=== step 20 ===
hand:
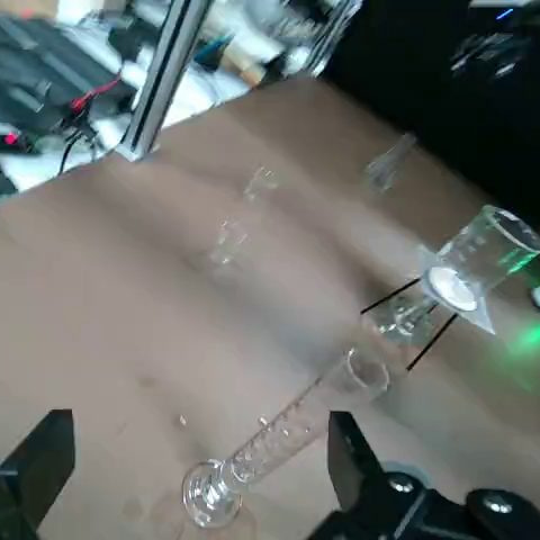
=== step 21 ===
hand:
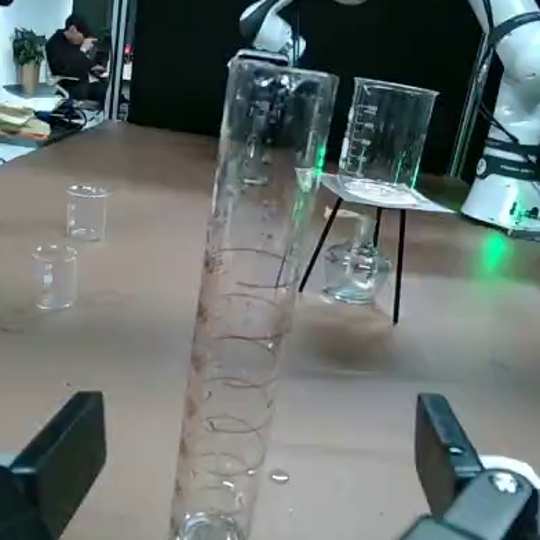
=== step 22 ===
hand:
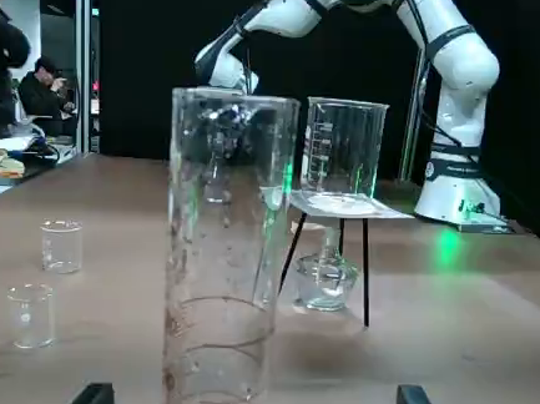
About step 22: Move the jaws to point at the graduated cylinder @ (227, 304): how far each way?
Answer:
Left 0.6 cm, up 3.6 cm.
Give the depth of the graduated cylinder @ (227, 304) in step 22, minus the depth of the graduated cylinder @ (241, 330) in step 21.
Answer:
-4.0 cm.
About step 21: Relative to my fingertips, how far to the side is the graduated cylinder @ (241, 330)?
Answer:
Left 0.7 cm.
